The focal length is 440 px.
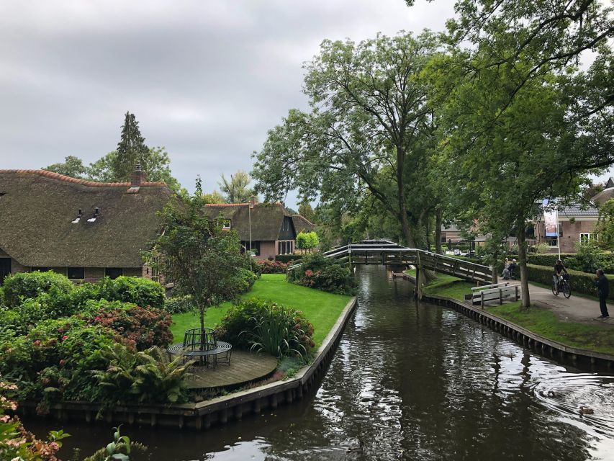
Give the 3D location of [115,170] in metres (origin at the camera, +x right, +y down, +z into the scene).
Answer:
(-24.91, -7.82, 57.47)

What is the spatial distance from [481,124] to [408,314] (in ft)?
40.5

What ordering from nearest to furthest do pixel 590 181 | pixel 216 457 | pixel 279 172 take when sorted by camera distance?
pixel 216 457
pixel 590 181
pixel 279 172

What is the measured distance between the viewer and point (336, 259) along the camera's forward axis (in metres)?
32.4

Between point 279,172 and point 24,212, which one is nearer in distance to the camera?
point 24,212

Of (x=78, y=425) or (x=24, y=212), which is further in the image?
(x=24, y=212)

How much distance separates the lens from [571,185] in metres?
16.3

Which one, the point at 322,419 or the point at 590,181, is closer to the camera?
the point at 322,419

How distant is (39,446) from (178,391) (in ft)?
21.2

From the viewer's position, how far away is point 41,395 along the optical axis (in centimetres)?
1070

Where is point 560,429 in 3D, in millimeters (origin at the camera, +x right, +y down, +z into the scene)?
(5661, 4447, 9867)

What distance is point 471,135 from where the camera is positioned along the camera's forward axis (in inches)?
679

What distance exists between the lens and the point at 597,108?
14641mm

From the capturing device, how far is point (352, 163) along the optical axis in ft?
104

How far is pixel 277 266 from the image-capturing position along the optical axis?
38.5 metres

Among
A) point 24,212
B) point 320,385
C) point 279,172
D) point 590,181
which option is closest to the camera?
point 320,385

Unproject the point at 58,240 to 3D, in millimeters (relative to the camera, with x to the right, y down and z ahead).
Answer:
(-13618, 572, 24219)

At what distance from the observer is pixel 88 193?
2783cm

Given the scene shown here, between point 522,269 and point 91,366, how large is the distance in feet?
57.9

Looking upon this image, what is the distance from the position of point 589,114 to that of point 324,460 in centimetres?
1363

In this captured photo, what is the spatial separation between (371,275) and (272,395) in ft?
134

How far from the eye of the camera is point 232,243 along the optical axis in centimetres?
1248

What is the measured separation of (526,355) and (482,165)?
7.44 metres
